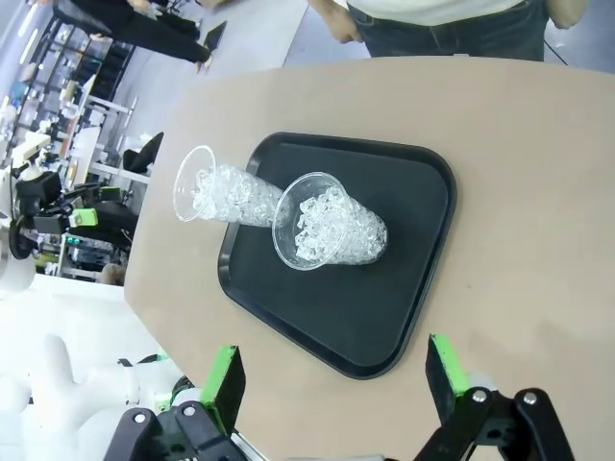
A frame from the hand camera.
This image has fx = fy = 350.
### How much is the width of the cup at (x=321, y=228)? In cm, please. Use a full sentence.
To grasp the cup at (x=321, y=228), the gripper must open about 10.5 cm.

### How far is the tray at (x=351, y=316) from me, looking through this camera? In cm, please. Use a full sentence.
The tray at (x=351, y=316) has a depth from the camera of 41.0 cm.

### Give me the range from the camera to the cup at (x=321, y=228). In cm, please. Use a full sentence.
The range from the camera to the cup at (x=321, y=228) is 31.4 cm.

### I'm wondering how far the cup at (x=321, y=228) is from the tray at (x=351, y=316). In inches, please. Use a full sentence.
Taking depth into account, the tray at (x=351, y=316) and the cup at (x=321, y=228) are 5.8 in apart.

